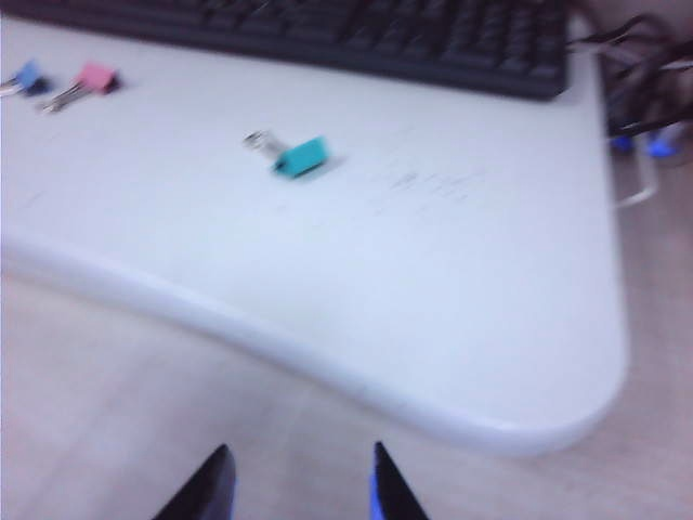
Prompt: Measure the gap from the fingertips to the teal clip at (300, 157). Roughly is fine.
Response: approximately 17 cm

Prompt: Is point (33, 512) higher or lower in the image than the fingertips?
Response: lower

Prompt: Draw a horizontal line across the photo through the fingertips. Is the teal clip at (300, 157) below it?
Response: no

